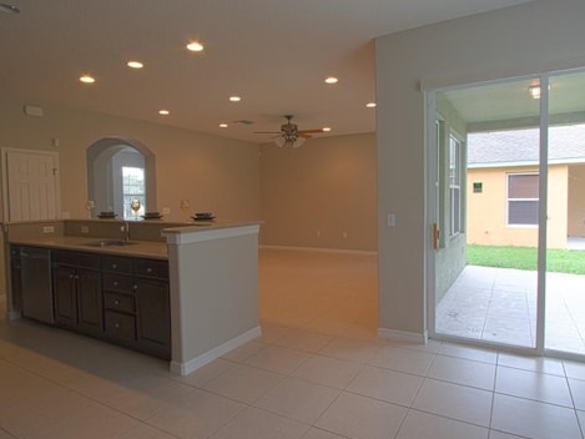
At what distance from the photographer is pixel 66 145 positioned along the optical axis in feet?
20.3

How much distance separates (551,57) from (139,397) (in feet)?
12.9

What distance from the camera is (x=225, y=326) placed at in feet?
11.2

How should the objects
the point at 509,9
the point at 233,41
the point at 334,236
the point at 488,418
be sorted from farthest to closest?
the point at 334,236
the point at 233,41
the point at 509,9
the point at 488,418

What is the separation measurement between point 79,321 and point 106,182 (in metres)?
7.80

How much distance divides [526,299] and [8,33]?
5.33 meters

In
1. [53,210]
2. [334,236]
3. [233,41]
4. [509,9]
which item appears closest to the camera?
[509,9]

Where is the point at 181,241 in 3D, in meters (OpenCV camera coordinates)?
(-0.84, 0.17, 2.96)

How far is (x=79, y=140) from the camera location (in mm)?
6379

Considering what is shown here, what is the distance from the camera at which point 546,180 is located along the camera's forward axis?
3009 mm

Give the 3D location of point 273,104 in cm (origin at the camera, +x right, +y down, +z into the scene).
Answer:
(-28, -185, 607)

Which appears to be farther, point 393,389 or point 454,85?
point 454,85

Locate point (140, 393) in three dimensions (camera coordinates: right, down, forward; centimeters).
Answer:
(-106, 122, 277)

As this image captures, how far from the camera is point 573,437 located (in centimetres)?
204

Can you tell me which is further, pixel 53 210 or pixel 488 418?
pixel 53 210

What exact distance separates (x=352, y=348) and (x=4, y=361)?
117 inches

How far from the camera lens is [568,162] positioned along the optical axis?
3.06 m

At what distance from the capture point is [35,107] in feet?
19.0

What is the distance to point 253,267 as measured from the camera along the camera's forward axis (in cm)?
373

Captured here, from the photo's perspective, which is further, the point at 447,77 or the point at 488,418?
the point at 447,77

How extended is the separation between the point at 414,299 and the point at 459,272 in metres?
0.84

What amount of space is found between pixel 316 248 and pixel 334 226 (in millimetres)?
789

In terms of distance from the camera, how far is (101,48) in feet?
12.6
